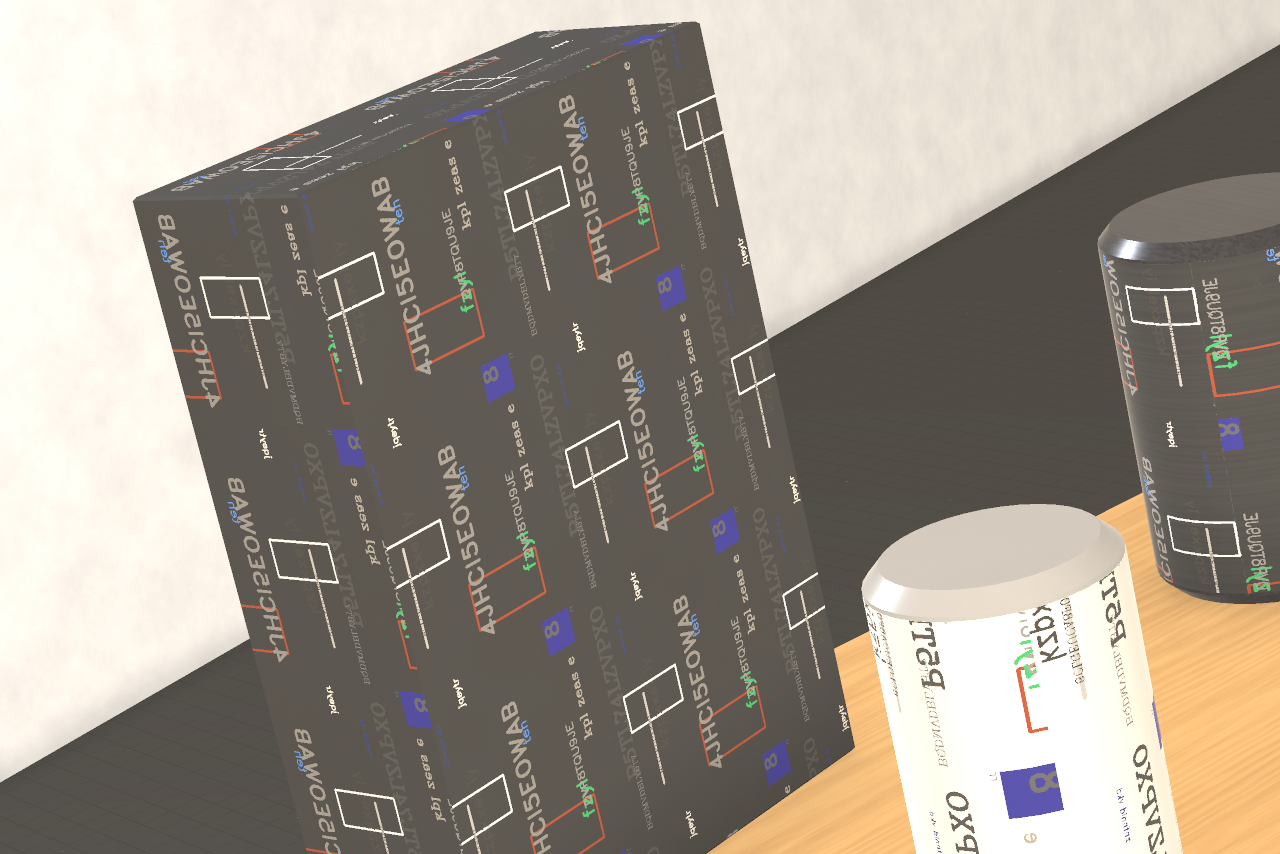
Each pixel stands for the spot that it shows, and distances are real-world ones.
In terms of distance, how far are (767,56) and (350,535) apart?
3716 millimetres

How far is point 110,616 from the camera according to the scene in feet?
11.864

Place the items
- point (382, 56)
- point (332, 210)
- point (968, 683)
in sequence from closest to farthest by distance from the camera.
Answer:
point (968, 683)
point (332, 210)
point (382, 56)

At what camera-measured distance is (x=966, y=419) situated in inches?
156.22

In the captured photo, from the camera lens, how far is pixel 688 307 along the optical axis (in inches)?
34.39

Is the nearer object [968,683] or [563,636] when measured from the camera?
[968,683]

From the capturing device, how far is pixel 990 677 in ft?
2.128

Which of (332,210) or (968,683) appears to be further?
(332,210)

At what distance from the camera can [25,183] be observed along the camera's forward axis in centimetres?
351.5

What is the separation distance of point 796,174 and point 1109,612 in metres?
3.894

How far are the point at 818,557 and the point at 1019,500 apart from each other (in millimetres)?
231

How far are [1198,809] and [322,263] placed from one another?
0.262 meters

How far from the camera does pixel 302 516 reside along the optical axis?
812 millimetres

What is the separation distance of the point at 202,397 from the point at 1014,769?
25.5cm

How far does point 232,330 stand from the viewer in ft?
2.635

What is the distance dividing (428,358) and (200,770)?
2663 millimetres

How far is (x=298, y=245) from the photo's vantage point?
0.777 meters

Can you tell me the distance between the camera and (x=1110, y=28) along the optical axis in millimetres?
5121

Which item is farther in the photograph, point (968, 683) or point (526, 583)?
point (526, 583)

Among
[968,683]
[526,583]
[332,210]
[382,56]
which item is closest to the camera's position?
[968,683]

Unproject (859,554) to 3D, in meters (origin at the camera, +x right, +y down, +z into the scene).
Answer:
(0.235, 0.137, 3.600)

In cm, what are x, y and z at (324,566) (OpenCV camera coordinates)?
(-7.6, 3.4, 81.3)

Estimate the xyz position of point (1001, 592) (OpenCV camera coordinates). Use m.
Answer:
(0.069, 0.032, 0.646)
